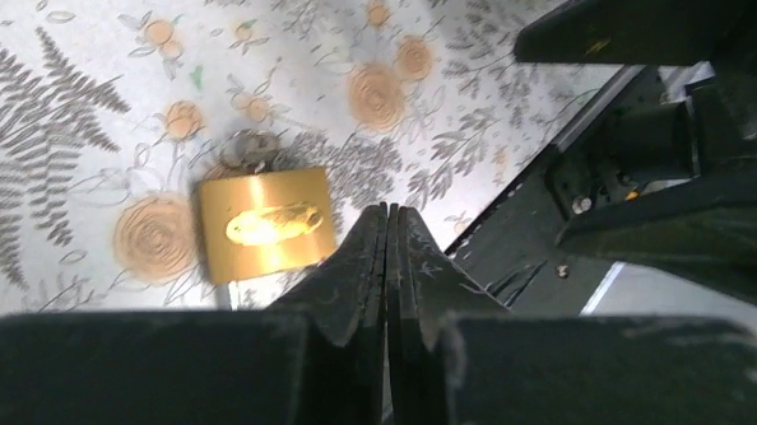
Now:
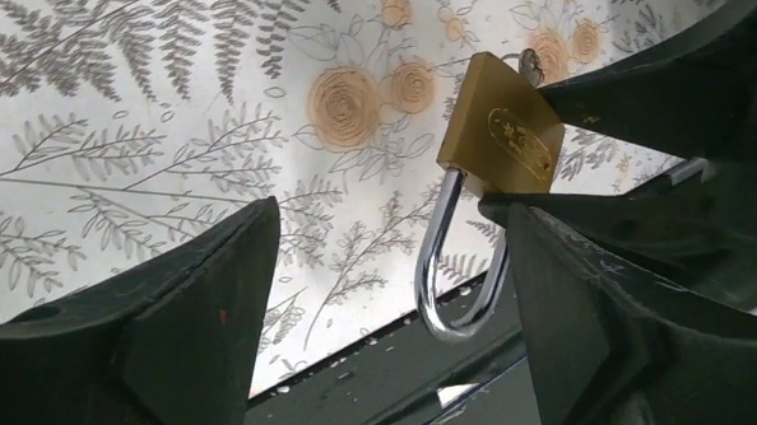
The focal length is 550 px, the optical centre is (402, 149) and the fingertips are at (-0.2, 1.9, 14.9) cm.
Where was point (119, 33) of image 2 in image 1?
out of view
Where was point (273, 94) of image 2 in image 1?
[71, 260]
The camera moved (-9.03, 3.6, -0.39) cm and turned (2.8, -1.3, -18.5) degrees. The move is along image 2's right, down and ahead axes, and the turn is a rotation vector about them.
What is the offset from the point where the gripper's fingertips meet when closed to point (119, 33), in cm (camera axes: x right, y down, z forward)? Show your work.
Match in image 1: out of view, so can't triangulate
Depth ≈ 20.3 cm
Right of the camera ≈ -10.6 cm
Down from the camera ≈ -4.3 cm
From the fingertips = (right, down, depth) - fingertips = (-10.6, -4.3, 20.3) - (-0.2, 1.9, 14.9) = (-10.4, -6.2, 5.4) cm
If I closed now, would that point be between the fingertips? no
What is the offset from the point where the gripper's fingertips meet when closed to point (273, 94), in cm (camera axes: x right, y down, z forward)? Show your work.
Match in image 1: (71, 260)
Lens distortion: small
Without the rotation = (71, 260) rotated by (-2.8, 1.3, 18.5) degrees = (63, 178)
Shift in x = 63 - 273 = -210 px
Pixels from centre = 63 - 402 = -339 px
Depth = (focal length × move right - pixels from centre × move ahead) / shift = (550 × (-9.03) - (-339) × (-0.39)) / (-210) = (-4966.5 - 132.21) / (-210) = -5098.71 / (-210) = 24.3 cm
Right of the camera = (x - centre x) × depth / focal length = (273 - 402) × 24.3 / 550 = -5.7 cm
Down from the camera = (y - centre y) × depth / focal length = (94 - 149) × 24.3 / 550 = -2.4 cm
From the fingertips = (right, down, depth) - fingertips = (-5.7, -2.4, 24.3) - (-0.2, 1.9, 14.9) = (-5.5, -4.3, 9.4) cm
If I closed now, would that point be between the fingertips? no
